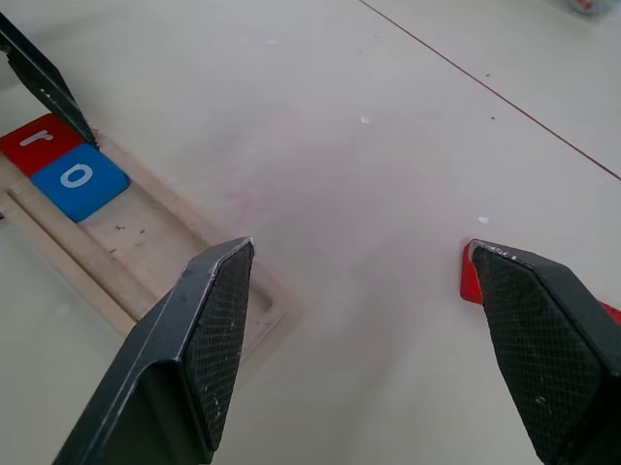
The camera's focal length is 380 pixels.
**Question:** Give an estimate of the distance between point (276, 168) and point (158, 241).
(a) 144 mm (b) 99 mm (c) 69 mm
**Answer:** c

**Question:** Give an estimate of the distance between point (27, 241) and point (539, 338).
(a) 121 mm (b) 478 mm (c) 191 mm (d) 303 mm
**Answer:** c

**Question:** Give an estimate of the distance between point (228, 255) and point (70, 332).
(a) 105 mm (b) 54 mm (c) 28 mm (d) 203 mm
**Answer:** a

